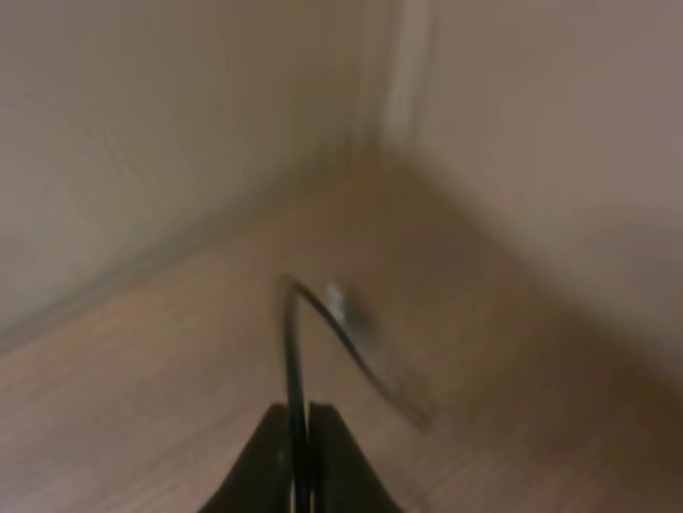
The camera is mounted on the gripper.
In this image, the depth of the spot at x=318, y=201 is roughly 373 millimetres.
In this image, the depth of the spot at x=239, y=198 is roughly 365 millimetres.
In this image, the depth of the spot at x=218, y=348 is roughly 300 millimetres.
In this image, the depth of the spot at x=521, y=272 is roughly 345 millimetres.
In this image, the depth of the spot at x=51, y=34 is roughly 201 millimetres.
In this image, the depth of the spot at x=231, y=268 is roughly 333 millimetres.
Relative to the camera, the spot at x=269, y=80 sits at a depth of 304 millimetres.
